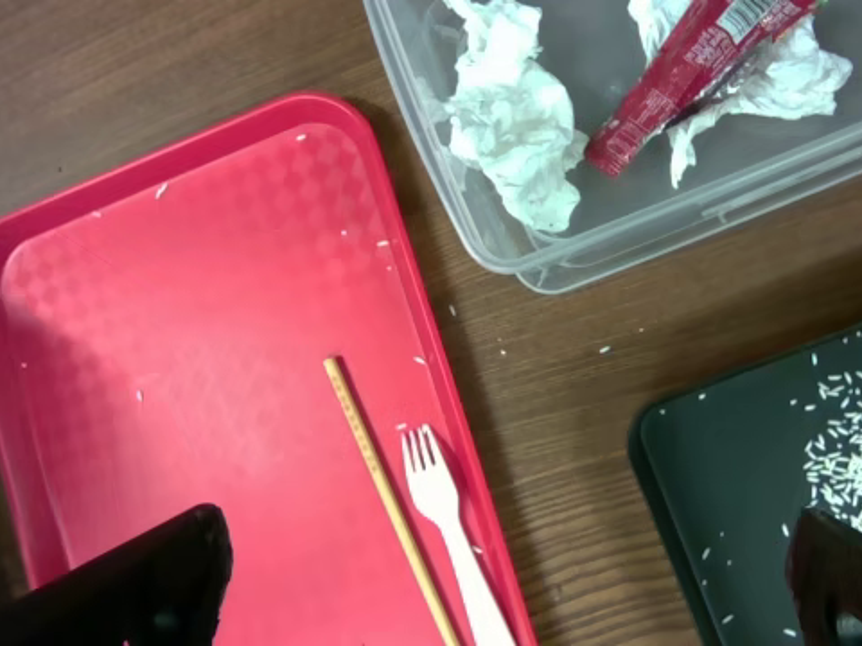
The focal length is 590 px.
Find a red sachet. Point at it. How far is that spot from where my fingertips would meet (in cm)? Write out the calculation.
Where the fingertips would meet: at (507, 534), depth: about 9.5 cm
Red sachet: at (703, 63), depth: about 29.2 cm
Forward = object depth - fingertip depth = 29.2 - 9.5 = 19.7 cm
Right of the fingertips: about 9.8 cm
Down from the fingertips: about -16.4 cm
Total distance = sqrt(forward^2 + right^2 + down^2) = sqrt(19.7^2 + 9.8^2 + (-16.4)^2) = 27.4 cm
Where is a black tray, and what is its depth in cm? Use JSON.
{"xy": [730, 485], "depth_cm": 31.3}
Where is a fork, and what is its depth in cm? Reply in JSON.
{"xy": [451, 541], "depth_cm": 32.8}
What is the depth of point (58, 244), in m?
0.380
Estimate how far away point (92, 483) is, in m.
0.371
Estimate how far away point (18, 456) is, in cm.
37.2
